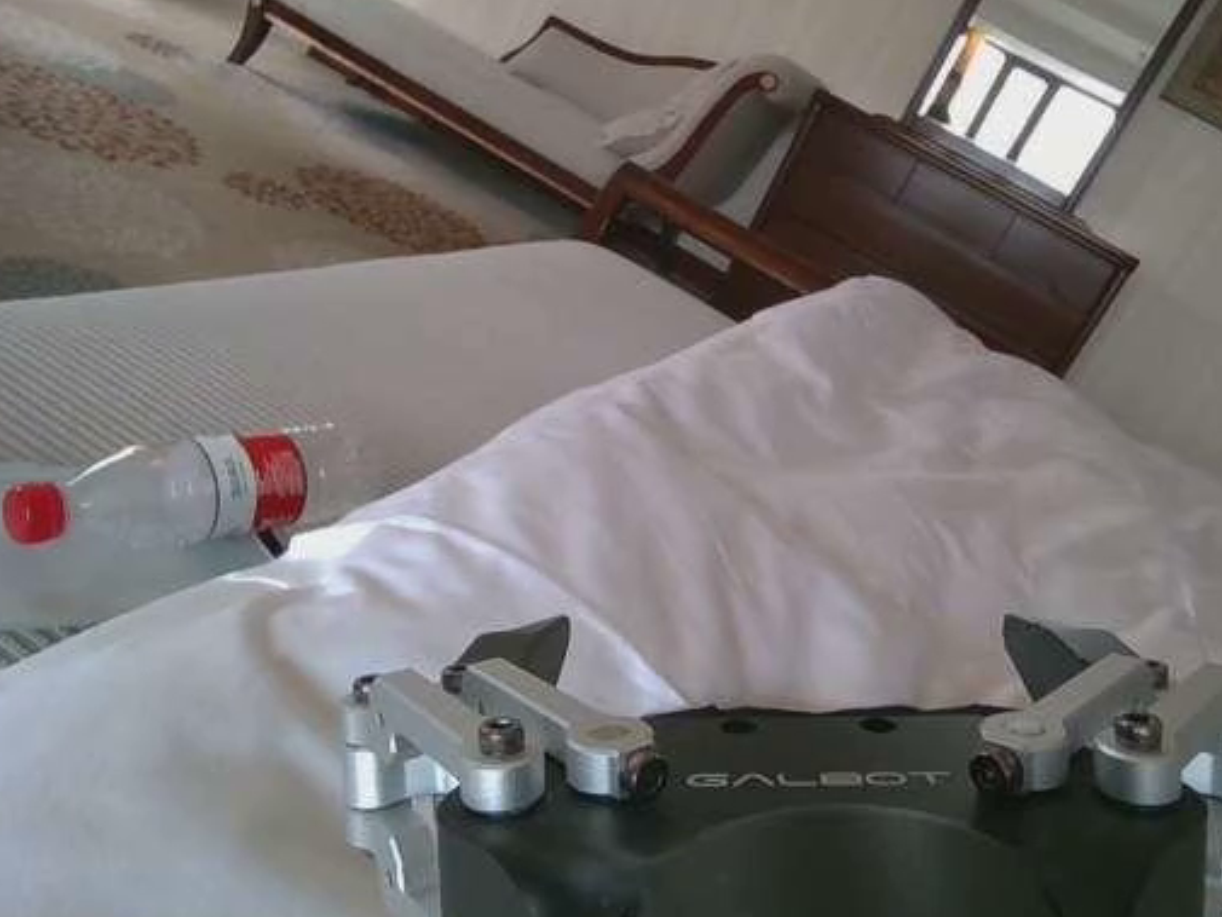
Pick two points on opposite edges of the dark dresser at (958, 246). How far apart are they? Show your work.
Physical span: about 114.5 cm
Opposite edges: (785, 160), (1099, 317)
Span in the image = sqrt((1099 - 785)^2 + (317 - 160)^2) = 351 px
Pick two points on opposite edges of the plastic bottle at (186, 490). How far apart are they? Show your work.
Physical span: about 5.8 cm
Opposite edges: (180, 442), (193, 540)
Span in the image = sqrt((193 - 180)^2 + (540 - 442)^2) = 99 px
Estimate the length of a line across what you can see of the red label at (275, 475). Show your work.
Physical span: about 5.6 cm
Opposite edges: (268, 436), (285, 524)
Span in the image = sqrt((285 - 268)^2 + (524 - 436)^2) = 90 px
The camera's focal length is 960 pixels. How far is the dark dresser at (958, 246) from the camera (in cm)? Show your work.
Distance from the camera = focal length * physical span / span in the image = 960 * 114.5 / 351 = 313.2 cm
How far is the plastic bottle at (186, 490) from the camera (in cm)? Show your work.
Distance from the camera = focal length * physical span / span in the image = 960 * 5.8 / 99 = 56.2 cm
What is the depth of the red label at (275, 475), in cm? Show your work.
Distance from the camera = focal length * physical span / span in the image = 960 * 5.6 / 90 = 59.7 cm
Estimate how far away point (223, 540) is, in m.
0.576
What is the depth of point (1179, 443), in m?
3.508
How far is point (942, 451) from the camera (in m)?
0.908
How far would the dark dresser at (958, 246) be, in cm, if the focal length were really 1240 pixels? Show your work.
Distance from the camera = focal length * physical span / span in the image = 1240 * 114.5 / 351 = 404.5 cm
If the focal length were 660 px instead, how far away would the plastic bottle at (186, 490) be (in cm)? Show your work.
Distance from the camera = focal length * physical span / span in the image = 660 * 5.8 / 99 = 38.7 cm
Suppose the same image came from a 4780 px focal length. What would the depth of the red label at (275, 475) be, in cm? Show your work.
Distance from the camera = focal length * physical span / span in the image = 4780 * 5.6 / 90 = 297.4 cm
